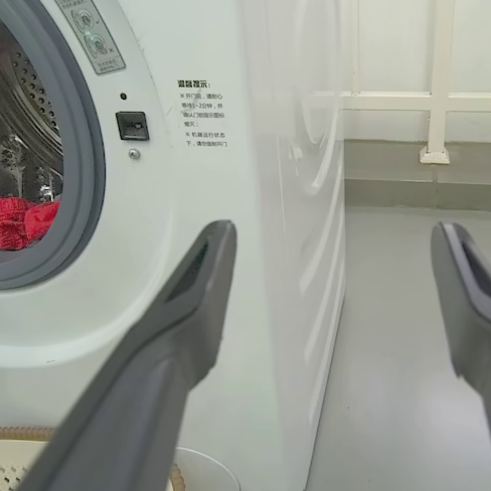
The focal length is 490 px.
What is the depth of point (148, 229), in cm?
39.2
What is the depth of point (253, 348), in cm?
40.6
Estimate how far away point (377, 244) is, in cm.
104.8
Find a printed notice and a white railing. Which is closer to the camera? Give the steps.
Printed notice: pixel (203, 117), depth ≈ 32.2 cm
White railing: pixel (441, 102), depth ≈ 119.7 cm
Compare the depths: 32.2 < 119.7
Answer: printed notice
